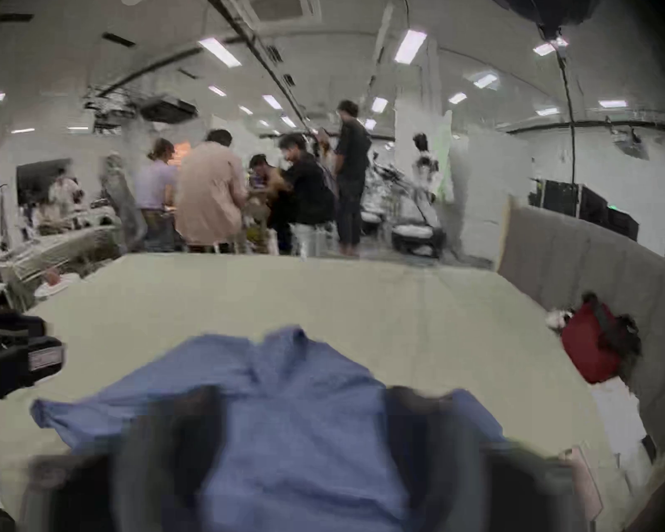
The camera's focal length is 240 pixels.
Determine whether the spot at (458, 339) is positioned farther from the camera than the spot at (118, 288).
=> no
How far into the scene is the spot at (291, 119), counting from the camera?
=> 256.7 inches
which is deeper the spot at (169, 358) or the spot at (200, 159)
=> the spot at (200, 159)
For this image, determine the depth of the spot at (421, 363).
=> 17.4 inches
depth from camera for the spot at (359, 400)
=> 13.2 inches
Distance, the spot at (359, 400) to the spot at (421, 363)?
=> 7.0 inches
Distance of the spot at (118, 288) relative to the spot at (291, 119)?
=> 298.4 inches
